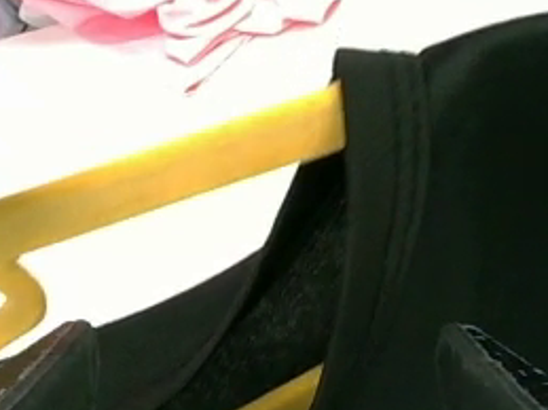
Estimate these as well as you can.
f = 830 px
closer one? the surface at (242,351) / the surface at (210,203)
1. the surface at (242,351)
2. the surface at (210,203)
1
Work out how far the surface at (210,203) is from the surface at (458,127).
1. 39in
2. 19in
2
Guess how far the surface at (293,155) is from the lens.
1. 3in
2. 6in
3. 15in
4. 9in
2
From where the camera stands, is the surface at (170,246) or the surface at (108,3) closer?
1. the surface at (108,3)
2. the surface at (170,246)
2
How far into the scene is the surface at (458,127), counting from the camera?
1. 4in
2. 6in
2
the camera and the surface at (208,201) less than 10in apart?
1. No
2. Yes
1
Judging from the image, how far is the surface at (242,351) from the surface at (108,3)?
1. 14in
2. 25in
2
